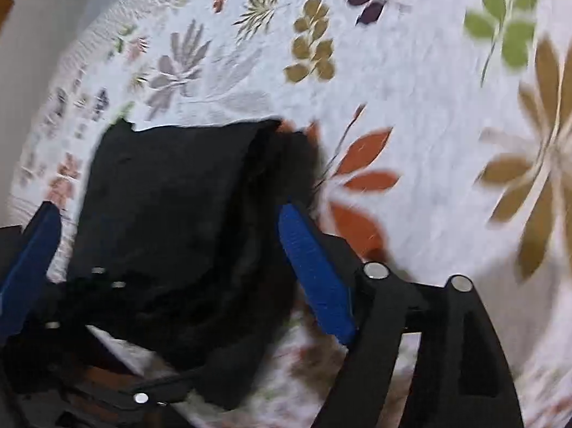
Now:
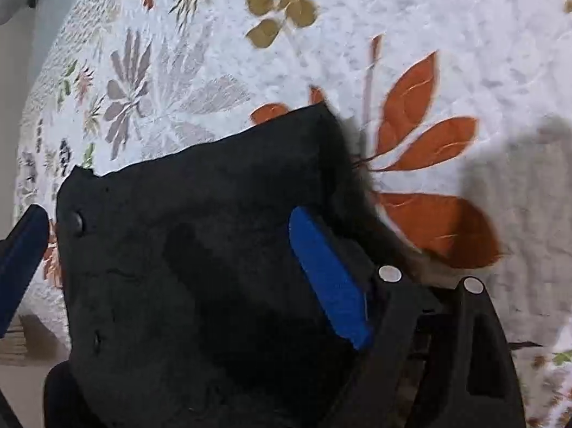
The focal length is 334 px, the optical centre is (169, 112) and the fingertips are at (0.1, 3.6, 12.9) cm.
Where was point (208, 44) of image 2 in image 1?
[256, 63]
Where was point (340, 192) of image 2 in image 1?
[287, 192]
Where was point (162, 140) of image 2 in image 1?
[198, 119]
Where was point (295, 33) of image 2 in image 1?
[316, 81]
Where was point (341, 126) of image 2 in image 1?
[319, 151]
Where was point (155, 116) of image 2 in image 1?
[197, 99]
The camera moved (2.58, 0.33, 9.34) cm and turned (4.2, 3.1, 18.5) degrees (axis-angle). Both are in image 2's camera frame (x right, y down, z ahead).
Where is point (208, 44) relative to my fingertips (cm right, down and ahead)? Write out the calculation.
Same point in image 1: (256, 63)
Lens distortion: too large to triangulate
Estimated depth ~ 26.7 cm
Right of the camera ~ 3.2 cm
Down from the camera ~ -5.6 cm
Offset = (right, down, depth) - fingertips = (3.2, -5.6, 26.7) - (0.1, 3.6, 12.9) = (3.1, -9.2, 13.8) cm
If I closed now, would that point be between the fingertips? no
